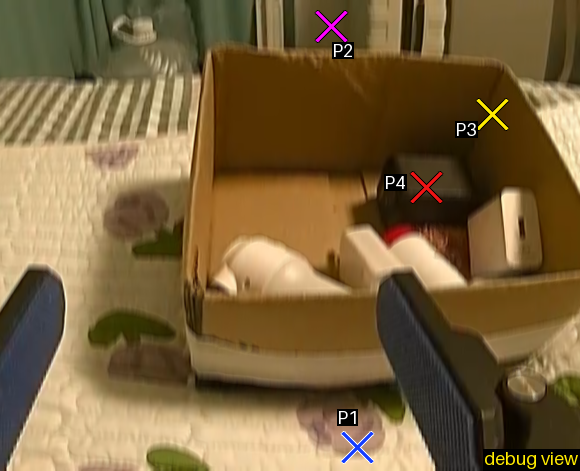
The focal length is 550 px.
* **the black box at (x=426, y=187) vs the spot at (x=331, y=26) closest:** The black box at (x=426, y=187).
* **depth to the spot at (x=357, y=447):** 27.9 centimeters.
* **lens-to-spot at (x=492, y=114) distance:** 38.2 centimeters.
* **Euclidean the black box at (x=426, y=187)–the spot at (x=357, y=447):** 18.1 centimeters.
